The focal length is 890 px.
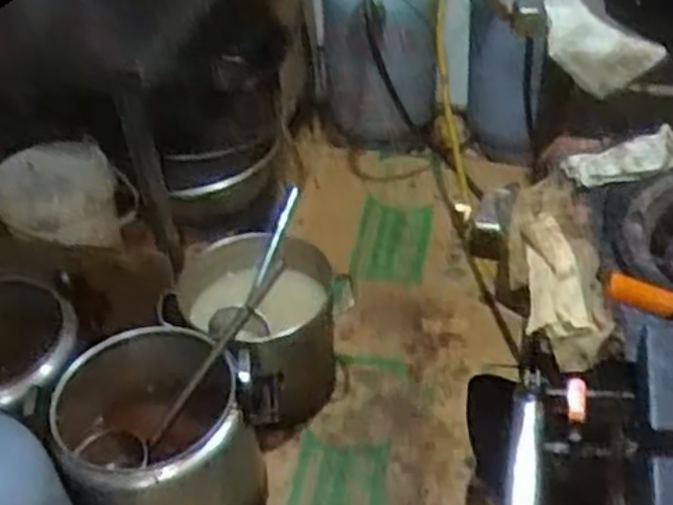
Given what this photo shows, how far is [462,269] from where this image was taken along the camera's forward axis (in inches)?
88.27

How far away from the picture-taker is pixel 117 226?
1927 mm

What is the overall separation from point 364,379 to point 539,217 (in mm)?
933

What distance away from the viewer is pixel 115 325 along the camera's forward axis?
5.754ft

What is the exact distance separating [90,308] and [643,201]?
41.58 inches

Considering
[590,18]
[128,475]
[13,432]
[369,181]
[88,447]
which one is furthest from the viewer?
[369,181]

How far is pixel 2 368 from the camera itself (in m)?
1.75

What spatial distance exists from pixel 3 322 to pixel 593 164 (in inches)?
45.20

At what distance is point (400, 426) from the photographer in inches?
73.31

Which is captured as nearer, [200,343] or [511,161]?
[200,343]

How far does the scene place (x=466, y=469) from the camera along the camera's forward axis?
5.779 ft

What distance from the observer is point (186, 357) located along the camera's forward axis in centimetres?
164.6

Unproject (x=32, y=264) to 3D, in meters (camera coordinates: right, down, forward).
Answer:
(-0.607, 0.024, 1.807)

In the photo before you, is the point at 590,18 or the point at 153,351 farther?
the point at 590,18

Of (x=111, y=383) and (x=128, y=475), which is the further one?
(x=111, y=383)

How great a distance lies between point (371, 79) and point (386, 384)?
103.8 centimetres

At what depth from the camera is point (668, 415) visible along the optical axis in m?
0.89

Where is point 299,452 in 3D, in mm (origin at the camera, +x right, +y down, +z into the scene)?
(-77, 412, 1831)

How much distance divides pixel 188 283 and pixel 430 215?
2.201ft

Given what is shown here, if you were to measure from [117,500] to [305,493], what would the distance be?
0.43 meters

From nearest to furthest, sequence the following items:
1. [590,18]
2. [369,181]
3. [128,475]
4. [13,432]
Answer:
[13,432]
[128,475]
[590,18]
[369,181]

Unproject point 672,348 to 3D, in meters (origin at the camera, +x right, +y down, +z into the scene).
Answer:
(0.370, 0.106, 0.965)

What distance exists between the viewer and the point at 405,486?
5.783 ft
